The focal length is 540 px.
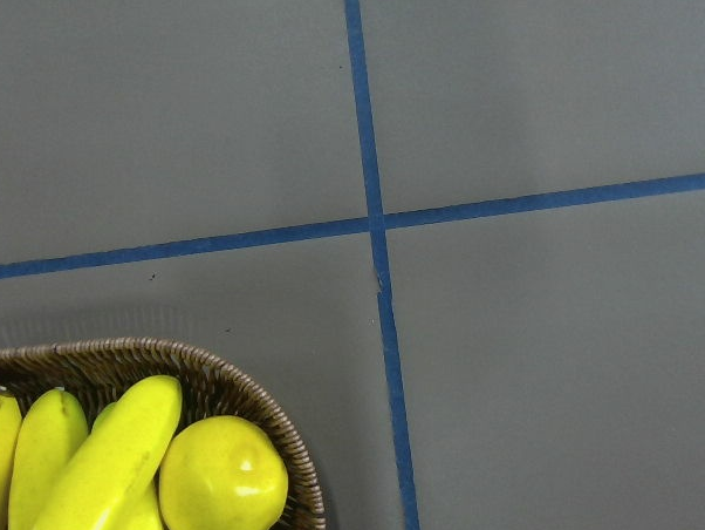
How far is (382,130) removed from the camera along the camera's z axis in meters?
0.363

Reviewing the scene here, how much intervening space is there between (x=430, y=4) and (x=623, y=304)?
23.5cm

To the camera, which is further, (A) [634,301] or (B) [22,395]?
(B) [22,395]

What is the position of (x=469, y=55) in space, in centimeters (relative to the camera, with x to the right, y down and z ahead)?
(7.7, -13.9, 35.7)

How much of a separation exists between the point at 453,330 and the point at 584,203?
118mm

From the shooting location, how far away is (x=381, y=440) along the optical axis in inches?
14.17

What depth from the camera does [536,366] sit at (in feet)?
1.151

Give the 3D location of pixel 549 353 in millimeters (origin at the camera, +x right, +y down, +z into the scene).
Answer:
(128, 57, 350)

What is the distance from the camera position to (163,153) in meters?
0.379

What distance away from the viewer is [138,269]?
380 mm

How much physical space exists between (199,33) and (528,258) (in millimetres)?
273

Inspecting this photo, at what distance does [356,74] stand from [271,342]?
191 mm

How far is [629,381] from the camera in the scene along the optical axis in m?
0.345

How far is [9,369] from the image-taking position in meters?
0.354

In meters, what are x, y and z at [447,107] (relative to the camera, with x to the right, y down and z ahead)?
(0.063, -0.105, 0.358)

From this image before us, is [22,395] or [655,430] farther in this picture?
[22,395]

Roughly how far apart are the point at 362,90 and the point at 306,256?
11.8cm

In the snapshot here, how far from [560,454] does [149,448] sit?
251mm

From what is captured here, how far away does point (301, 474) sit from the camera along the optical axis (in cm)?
32.3

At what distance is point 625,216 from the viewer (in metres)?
0.345
